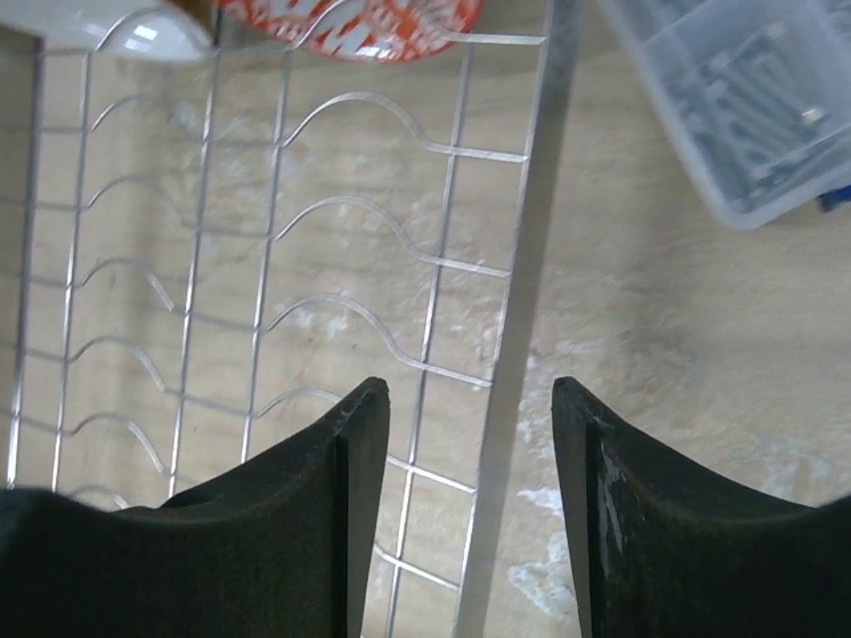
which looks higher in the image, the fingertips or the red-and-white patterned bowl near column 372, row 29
the red-and-white patterned bowl near column 372, row 29

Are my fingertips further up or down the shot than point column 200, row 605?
up

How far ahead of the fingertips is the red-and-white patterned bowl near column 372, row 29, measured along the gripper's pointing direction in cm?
14.6 cm

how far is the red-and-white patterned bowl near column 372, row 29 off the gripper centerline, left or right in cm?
3.8 cm left

